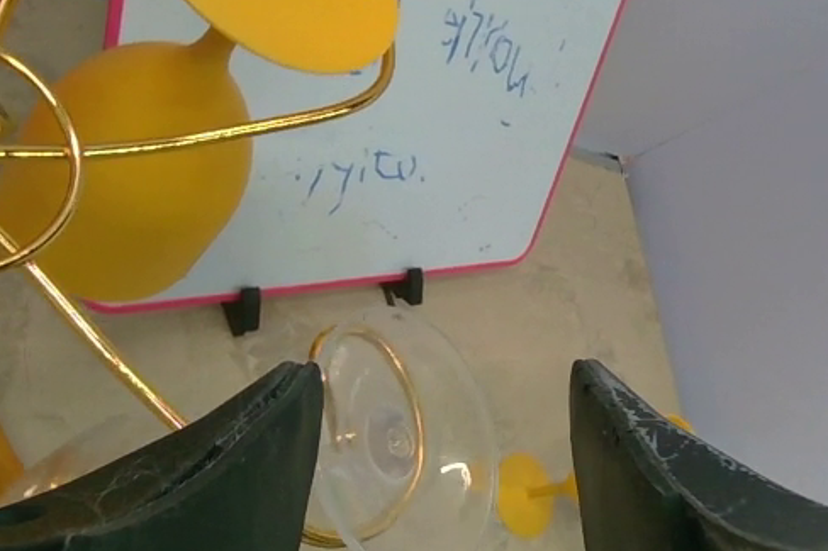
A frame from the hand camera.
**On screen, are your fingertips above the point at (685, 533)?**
yes

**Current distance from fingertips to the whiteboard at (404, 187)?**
16.5 inches

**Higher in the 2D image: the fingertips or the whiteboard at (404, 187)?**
the whiteboard at (404, 187)

